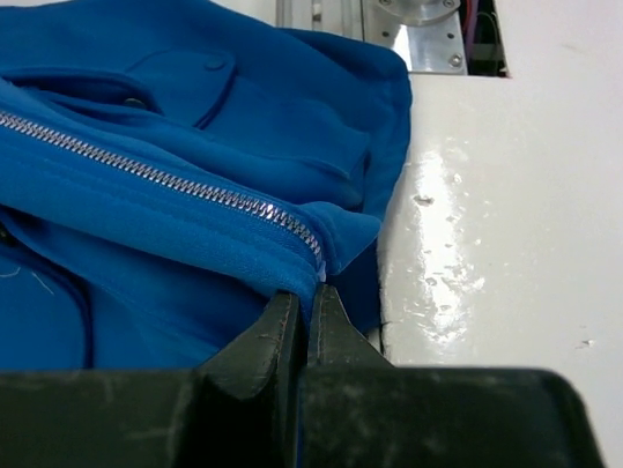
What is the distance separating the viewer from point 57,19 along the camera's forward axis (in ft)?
1.245

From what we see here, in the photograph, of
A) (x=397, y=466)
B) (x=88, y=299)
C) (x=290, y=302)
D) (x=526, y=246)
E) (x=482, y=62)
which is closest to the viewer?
(x=397, y=466)

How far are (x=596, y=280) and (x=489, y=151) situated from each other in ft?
0.431

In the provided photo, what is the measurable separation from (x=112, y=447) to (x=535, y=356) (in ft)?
1.128

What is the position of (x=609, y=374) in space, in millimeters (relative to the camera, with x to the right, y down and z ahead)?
(216, 102, 314)

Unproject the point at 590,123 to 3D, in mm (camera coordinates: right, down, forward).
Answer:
(245, -98, 385)

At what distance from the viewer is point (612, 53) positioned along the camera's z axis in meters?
0.411

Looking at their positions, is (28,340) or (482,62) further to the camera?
(482,62)

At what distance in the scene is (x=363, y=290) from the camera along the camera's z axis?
327mm

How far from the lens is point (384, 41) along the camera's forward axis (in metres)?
0.406

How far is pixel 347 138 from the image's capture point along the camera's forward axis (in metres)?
0.350

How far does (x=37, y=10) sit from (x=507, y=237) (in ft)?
1.387

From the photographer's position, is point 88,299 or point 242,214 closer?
point 242,214

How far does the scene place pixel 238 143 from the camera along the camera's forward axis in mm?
354

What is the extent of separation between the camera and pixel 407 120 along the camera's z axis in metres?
0.361

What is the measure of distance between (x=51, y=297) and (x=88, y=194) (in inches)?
7.03

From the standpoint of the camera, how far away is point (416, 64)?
398mm
